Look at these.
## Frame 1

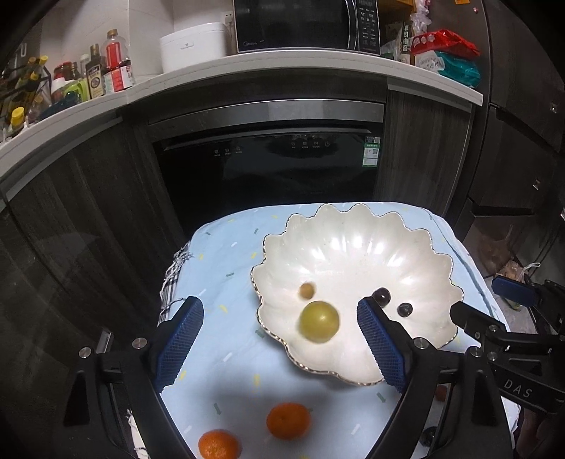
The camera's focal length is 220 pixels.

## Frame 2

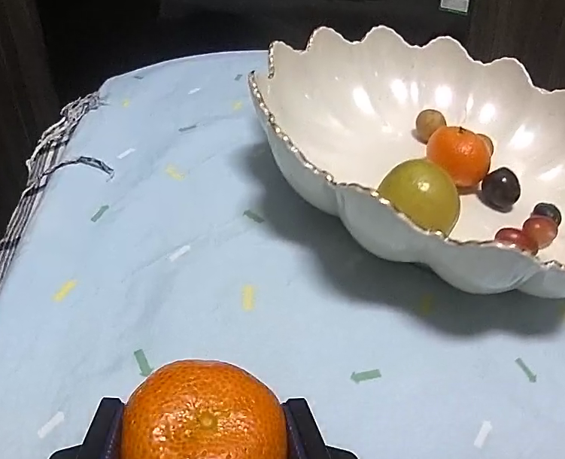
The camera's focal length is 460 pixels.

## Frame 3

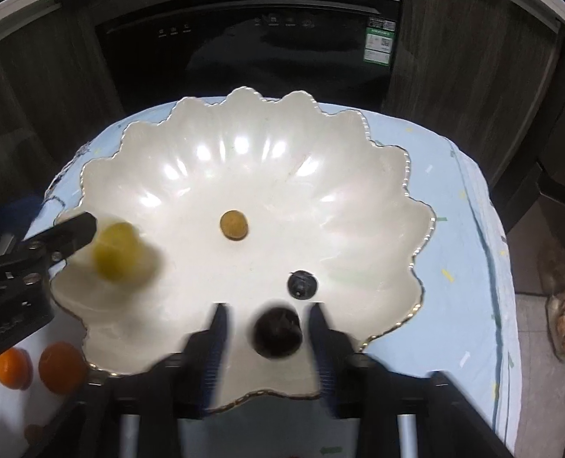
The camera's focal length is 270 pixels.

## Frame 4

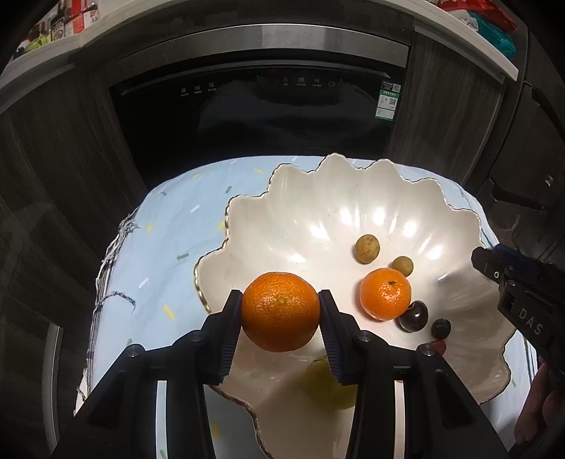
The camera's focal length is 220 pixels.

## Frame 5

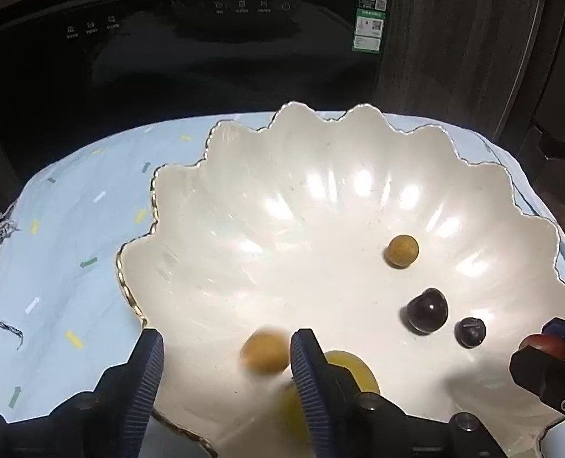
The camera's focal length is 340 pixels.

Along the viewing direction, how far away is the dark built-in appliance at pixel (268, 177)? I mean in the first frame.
Around 53.5 cm

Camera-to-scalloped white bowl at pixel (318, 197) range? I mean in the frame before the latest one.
Around 21.3 cm

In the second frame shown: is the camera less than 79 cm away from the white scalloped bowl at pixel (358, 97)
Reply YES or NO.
YES

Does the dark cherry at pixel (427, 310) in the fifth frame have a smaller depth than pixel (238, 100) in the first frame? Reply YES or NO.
YES

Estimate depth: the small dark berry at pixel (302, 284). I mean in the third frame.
Around 18.3 cm

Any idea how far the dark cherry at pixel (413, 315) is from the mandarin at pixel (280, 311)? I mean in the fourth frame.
Around 13.0 cm

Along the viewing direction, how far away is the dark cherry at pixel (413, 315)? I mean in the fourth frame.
Around 15.2 cm

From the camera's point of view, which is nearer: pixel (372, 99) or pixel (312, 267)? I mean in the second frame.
Pixel (312, 267)

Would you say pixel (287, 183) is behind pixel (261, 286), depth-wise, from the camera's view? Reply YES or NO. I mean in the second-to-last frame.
YES

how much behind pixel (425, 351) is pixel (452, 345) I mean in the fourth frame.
Around 8.0 cm

